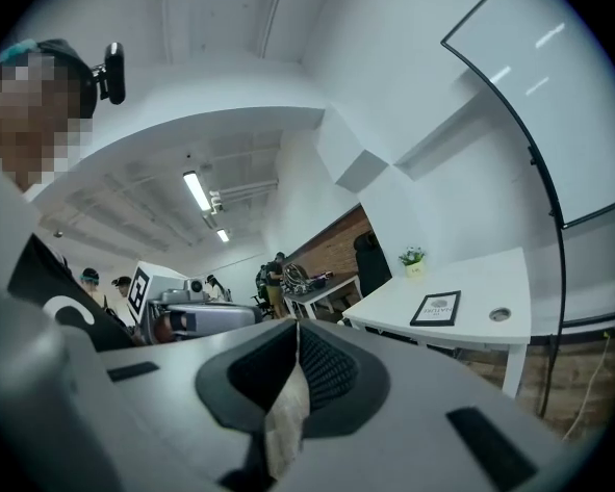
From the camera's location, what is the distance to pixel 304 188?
7.357 ft

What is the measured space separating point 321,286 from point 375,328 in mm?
1350

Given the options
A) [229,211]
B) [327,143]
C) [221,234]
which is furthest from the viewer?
[221,234]

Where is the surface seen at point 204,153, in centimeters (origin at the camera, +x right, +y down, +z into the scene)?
(-173.4, -156.9, 214.3)

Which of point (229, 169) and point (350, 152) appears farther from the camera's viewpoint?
point (229, 169)

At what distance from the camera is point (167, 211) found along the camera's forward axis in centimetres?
304.8

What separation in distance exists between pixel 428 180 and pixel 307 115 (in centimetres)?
103.6

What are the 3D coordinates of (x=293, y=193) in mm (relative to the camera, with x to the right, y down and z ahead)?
(-229, -891, 2610)

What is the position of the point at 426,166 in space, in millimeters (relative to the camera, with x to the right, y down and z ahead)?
(810, -534, 864)

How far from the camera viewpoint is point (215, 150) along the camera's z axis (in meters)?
2.117

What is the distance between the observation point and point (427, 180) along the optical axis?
89.5 cm

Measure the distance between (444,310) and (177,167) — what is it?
3647 mm

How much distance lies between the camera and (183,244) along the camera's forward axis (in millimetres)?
4747

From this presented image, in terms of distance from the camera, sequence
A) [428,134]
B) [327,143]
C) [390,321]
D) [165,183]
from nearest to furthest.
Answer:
[390,321] → [428,134] → [327,143] → [165,183]

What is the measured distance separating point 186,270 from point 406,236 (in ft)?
20.086

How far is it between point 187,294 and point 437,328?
63.6 centimetres

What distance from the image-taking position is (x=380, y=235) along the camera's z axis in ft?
3.993

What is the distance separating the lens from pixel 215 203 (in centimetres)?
281.8

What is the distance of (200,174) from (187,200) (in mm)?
1265

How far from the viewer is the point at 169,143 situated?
2.588 feet

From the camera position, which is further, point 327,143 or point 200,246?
point 200,246

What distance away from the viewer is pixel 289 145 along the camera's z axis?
218.9 cm

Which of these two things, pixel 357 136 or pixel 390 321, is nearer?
pixel 390 321
